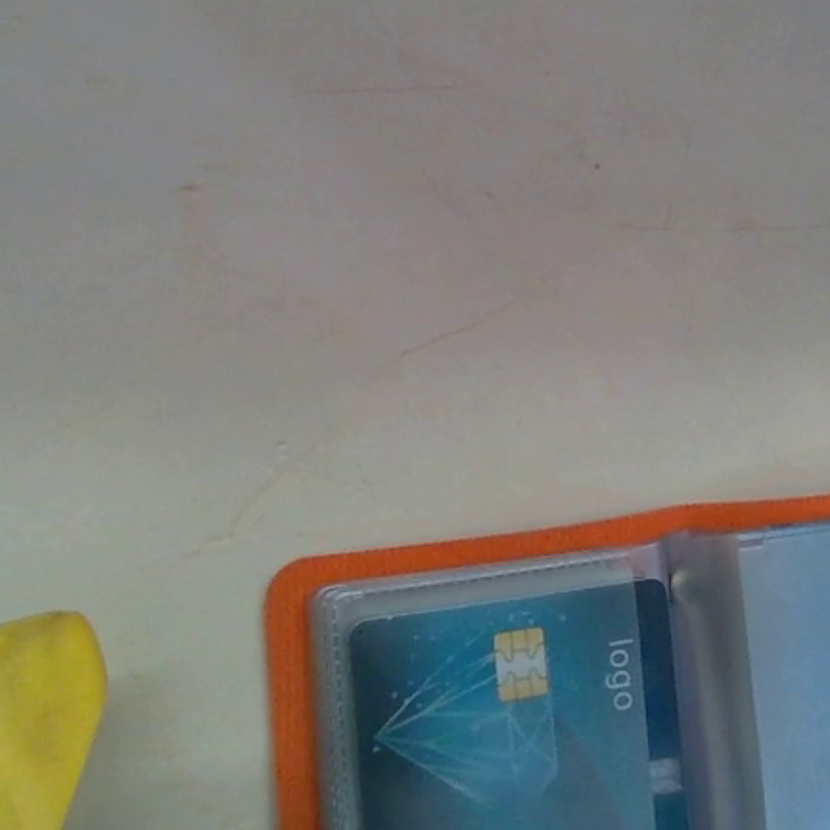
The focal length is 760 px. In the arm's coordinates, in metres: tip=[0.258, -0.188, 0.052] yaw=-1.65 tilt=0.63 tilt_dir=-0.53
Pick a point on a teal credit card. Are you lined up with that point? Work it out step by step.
Teal credit card: at (524, 714)
Where the gripper would land if lowered straight down: (423, 607)
Error right in the image ≈ 0.016 m
Error up in the image ≈ -0.018 m
Image right, in the arm's axes = (cos(yaw), sin(yaw)) = (cos(-1.65), sin(-1.65)) = (-0.079, -0.997)
Image up, in the arm's axes = (-sin(yaw), cos(yaw)) = (0.997, -0.079)
Move = error right * image right + error up * image up = 0.016 * (-0.079, -0.997) + (-0.018) * (0.997, -0.079) = (-0.019, -0.015) m
Goal = tip + move = (0.258, -0.188) + (-0.019, -0.015) = (0.239, -0.203) m
Length of the move = sqrt((-0.019)^2 + (-0.015)^2) = 0.024 m
Lined up (within 0.02 m)? 0.024 >= 0.02, so no
